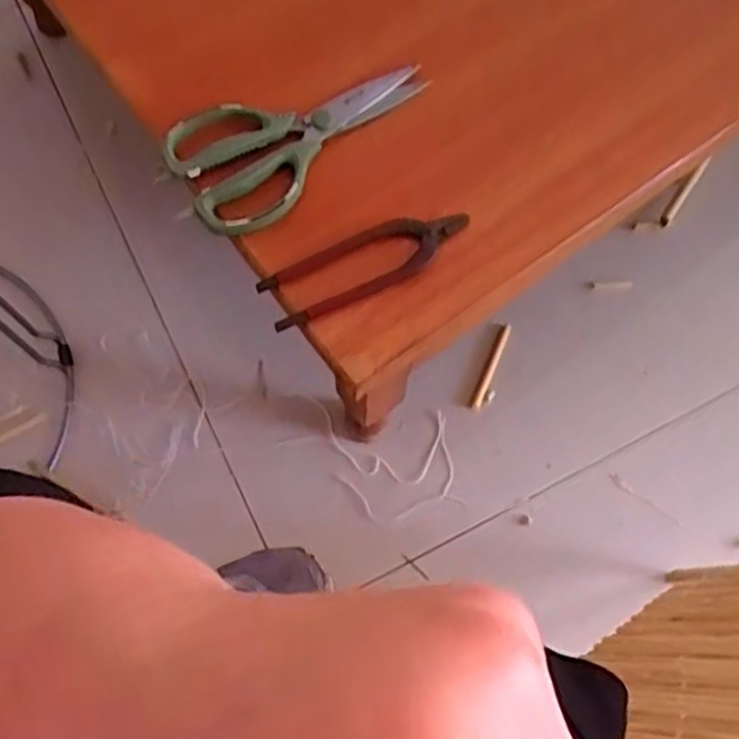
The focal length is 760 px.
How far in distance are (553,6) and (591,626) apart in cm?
51.1

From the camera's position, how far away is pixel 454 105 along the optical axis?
56.5cm

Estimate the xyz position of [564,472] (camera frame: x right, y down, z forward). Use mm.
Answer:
(183, 96, 707)

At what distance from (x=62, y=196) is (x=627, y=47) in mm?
666

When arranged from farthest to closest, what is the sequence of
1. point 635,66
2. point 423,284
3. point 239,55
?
point 239,55
point 635,66
point 423,284

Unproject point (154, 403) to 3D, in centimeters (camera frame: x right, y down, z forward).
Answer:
(-20.5, 3.3, 72.1)

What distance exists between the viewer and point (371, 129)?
545mm

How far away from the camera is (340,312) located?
1.664 feet

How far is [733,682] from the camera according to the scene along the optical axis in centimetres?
43.3

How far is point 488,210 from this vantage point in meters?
0.535

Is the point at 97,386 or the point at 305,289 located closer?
the point at 305,289

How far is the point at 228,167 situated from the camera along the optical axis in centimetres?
53.4

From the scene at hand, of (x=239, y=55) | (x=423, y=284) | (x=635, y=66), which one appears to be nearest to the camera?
(x=423, y=284)

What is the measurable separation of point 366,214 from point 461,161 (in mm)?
81

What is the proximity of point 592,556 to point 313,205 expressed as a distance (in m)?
0.394

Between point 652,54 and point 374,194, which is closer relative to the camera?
point 374,194

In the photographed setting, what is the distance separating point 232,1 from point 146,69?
0.312ft

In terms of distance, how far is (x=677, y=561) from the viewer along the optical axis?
26.47 inches

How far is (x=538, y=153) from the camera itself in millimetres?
562

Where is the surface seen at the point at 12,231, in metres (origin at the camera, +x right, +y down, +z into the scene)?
(-0.483, -0.187, 1.026)

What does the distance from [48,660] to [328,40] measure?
0.847 m

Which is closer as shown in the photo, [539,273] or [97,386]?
[539,273]

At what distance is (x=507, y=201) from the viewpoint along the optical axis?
21.32 inches
